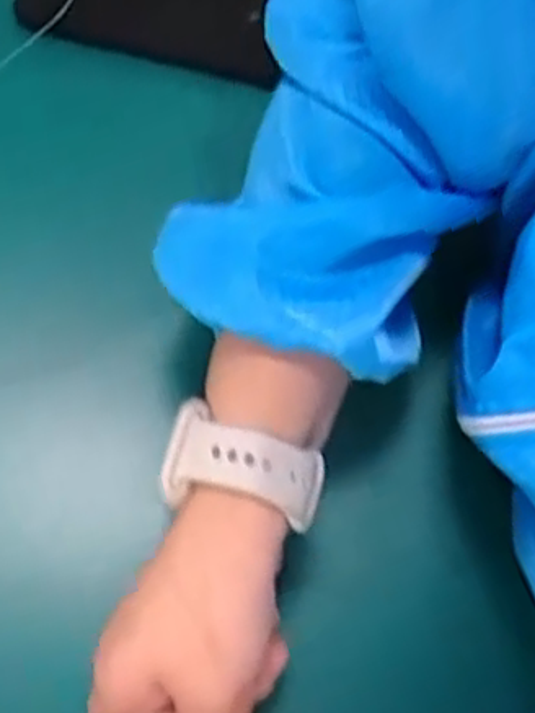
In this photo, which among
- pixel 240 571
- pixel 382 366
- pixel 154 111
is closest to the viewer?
pixel 240 571

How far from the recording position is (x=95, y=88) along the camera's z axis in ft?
1.71

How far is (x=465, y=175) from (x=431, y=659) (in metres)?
0.20

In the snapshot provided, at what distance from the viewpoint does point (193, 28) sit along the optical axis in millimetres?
510

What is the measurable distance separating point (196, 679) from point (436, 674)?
0.13 m

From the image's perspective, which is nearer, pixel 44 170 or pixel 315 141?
pixel 315 141

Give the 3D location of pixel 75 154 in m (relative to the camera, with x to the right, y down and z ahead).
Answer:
(-0.114, -0.120, 0.556)

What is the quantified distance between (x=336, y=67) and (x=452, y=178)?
0.06 meters

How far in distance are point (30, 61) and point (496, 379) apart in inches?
11.49

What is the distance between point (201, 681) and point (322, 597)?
3.44 inches

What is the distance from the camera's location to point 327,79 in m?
0.38

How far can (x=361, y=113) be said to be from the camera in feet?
1.24

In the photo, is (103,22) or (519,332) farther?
(103,22)

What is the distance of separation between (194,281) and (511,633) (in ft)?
0.70

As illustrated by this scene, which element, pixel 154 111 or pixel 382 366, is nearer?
pixel 382 366

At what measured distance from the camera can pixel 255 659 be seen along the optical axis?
336 millimetres

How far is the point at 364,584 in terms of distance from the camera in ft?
1.36

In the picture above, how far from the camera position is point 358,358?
360 millimetres

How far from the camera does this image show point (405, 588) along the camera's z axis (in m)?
0.42

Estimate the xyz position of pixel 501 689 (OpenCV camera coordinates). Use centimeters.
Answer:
(9.8, 14.1, 41.8)

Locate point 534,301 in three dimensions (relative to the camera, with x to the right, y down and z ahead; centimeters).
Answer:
(9.1, -1.9, 34.3)

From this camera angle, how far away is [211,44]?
0.52 m

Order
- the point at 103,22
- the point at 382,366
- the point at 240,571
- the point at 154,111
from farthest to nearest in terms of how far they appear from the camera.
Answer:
the point at 154,111 > the point at 103,22 > the point at 382,366 > the point at 240,571
